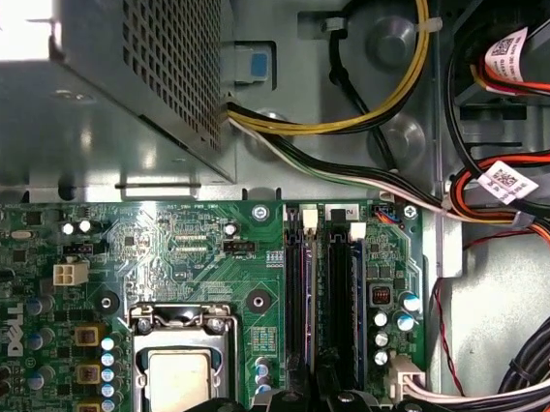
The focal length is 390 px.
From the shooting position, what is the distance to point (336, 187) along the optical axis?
0.193 m

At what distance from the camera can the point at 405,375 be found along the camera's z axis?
0.159 meters

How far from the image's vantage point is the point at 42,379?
0.186 m

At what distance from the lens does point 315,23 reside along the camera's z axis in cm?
20.2

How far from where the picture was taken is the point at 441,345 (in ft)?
0.616

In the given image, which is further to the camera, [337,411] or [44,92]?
[337,411]

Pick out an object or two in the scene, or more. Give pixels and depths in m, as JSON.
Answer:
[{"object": "dark narrow strip", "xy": [341, 303], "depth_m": 0.172}, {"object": "processor socket", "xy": [176, 370], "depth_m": 0.180}, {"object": "green motherboard", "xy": [171, 245], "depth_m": 0.189}]

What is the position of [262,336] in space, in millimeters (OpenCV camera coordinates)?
(-6, 63, 184)

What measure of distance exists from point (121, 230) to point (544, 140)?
0.708 feet

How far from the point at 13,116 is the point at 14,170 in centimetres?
8.6

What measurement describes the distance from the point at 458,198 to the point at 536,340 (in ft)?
0.203

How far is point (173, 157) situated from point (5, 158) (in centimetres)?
5.1

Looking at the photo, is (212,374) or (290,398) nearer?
(290,398)

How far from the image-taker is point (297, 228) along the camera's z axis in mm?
173

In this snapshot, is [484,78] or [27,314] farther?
[27,314]

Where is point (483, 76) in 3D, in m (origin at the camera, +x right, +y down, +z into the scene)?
(0.077, -0.048, 0.141)

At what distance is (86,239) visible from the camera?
19.0 cm

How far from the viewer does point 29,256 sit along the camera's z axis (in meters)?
0.192
